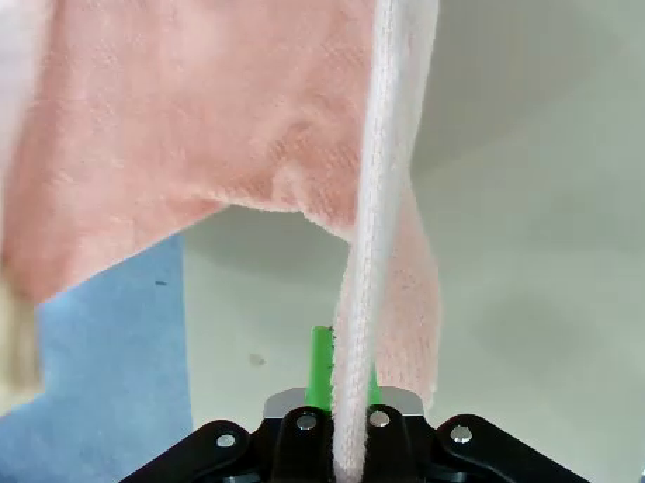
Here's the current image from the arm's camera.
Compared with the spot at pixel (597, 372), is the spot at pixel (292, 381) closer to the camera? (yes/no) No
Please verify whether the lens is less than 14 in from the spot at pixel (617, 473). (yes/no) No
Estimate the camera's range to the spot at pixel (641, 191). 16.6 in
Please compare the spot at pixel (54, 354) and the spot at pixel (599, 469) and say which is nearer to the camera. The spot at pixel (599, 469)
